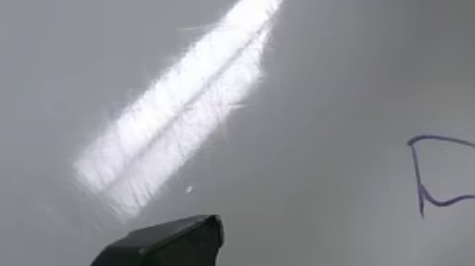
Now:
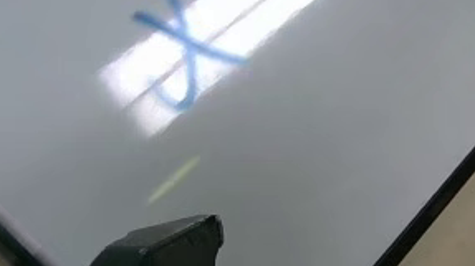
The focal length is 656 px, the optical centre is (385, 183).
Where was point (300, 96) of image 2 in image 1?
out of view
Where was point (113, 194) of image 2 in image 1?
out of view
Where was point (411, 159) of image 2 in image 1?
out of view
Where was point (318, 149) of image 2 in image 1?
out of view
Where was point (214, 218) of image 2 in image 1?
on the gripper
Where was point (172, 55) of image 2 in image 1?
out of view
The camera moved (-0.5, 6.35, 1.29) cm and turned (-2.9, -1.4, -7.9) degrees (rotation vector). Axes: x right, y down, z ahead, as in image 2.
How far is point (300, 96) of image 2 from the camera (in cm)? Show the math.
Same point in image 1: out of view, so can't triangulate
Estimated depth ≈ 15.6 cm
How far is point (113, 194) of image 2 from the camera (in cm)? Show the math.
Same point in image 1: out of view, so can't triangulate
Estimated depth ≈ 13.2 cm
